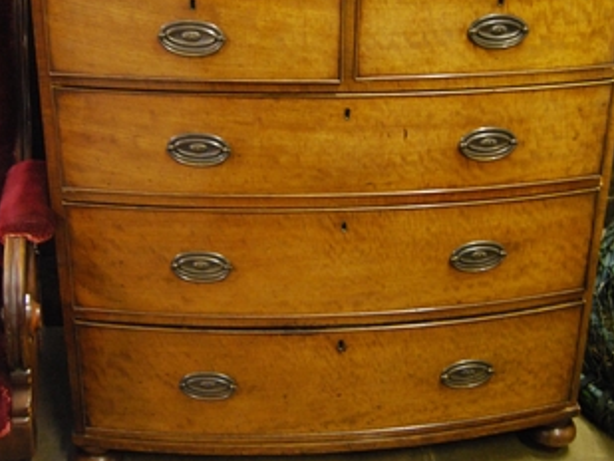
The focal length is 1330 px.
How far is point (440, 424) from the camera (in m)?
2.778
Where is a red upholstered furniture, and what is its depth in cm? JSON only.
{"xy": [12, 271], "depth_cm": 243.1}
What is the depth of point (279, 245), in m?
2.579
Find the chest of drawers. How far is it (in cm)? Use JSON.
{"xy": [326, 171], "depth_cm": 253.0}
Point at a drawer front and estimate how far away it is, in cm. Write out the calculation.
Location: (328, 142)
Edge pixels: (62, 146), (603, 138)
Size in the image = √((603 − 62)² + (146 − 138)²) = 541 px
Real size ≈ 102.7 cm
Depth = focal length × real size ÷ size in the image = 1330 × 102.7 ÷ 541 = 252.5 cm
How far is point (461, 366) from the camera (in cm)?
273.6
